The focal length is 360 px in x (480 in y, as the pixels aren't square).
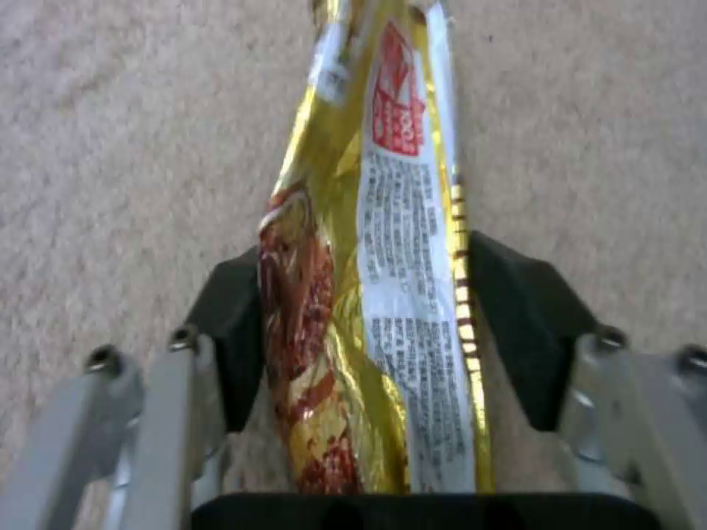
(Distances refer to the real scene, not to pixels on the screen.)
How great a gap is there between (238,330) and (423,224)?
66mm

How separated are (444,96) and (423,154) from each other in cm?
2.1

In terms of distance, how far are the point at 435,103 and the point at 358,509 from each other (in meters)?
0.112

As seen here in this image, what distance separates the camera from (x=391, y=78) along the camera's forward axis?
4.92 inches

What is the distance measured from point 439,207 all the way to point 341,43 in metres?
0.051

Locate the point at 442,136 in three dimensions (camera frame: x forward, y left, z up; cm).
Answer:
(13.1, -3.2, 3.5)

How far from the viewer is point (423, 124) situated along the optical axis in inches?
5.10

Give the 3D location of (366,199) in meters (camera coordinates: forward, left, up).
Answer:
(0.117, -0.004, 0.016)

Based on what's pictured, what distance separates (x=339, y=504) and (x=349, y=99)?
0.090 metres

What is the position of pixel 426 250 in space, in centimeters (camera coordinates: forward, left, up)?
(11.8, -2.3, 0.4)

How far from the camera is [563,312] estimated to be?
0.085 meters

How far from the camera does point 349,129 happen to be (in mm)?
115

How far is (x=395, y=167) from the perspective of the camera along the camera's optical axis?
123 mm

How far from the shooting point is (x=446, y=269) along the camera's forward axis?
117 mm

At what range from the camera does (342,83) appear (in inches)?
4.40

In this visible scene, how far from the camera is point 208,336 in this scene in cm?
8.1

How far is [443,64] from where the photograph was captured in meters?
0.136
